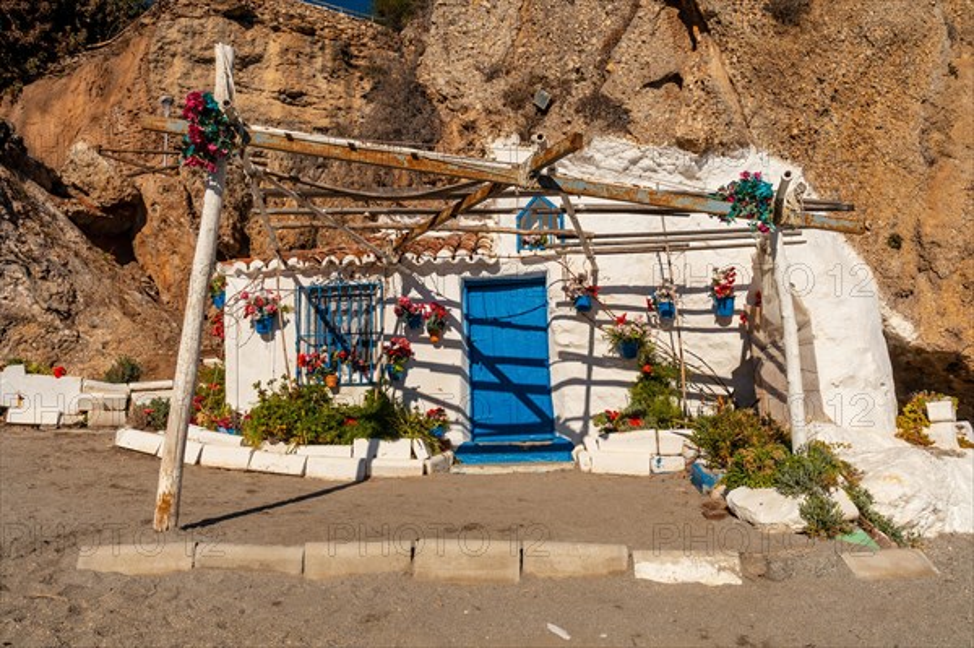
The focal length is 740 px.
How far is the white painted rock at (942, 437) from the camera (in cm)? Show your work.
Endpoints: (926, 431), (957, 431)
True span ≈ 30.6 cm
Span in pixels = 957 - 926 = 31 px
Distance = focal length × true span / span in pixels = 740 × 30.6 / 31 = 730.5 cm
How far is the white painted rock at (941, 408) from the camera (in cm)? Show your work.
Endpoints: (926, 410), (956, 410)
True span ≈ 29.5 cm
Span in pixels = 956 - 926 = 30 px
Distance = focal length × true span / span in pixels = 740 × 29.5 / 30 = 727.7 cm
